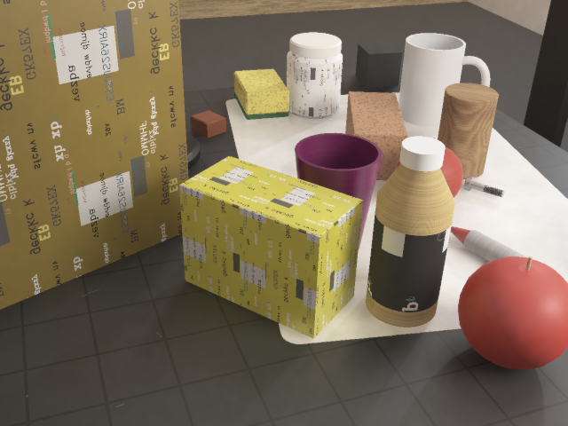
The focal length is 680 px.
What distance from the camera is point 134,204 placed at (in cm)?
57.8

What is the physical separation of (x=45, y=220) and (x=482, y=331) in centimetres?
33.5

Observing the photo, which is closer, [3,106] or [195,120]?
[3,106]

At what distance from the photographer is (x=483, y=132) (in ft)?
2.33

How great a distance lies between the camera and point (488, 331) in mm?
456

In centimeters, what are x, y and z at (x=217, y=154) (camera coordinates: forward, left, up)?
(77.5, 7.6, 6.7)

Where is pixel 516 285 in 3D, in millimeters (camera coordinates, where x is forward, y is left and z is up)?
(453, -156, -48)

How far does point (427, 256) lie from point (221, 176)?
0.17 meters

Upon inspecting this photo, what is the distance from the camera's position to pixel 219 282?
1.780ft

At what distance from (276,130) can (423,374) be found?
43.1cm

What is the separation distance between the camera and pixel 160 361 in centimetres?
48.6

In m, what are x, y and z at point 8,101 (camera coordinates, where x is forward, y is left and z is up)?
(0.468, 0.190, 0.077)

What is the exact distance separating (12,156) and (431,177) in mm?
299

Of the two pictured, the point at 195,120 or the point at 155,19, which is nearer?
the point at 155,19

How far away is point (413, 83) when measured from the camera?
0.84 meters

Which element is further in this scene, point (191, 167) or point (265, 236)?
point (191, 167)

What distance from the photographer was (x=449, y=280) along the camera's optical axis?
1.894 ft

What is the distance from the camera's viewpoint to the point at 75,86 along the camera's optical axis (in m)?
0.50

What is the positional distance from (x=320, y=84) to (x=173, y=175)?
1.017 ft

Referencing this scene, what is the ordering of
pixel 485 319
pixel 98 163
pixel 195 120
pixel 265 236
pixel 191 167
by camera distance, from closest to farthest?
pixel 485 319
pixel 265 236
pixel 98 163
pixel 191 167
pixel 195 120

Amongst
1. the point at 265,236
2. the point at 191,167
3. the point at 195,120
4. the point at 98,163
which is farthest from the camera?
the point at 195,120

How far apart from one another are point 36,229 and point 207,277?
137 mm

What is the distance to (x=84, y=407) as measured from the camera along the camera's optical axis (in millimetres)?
447
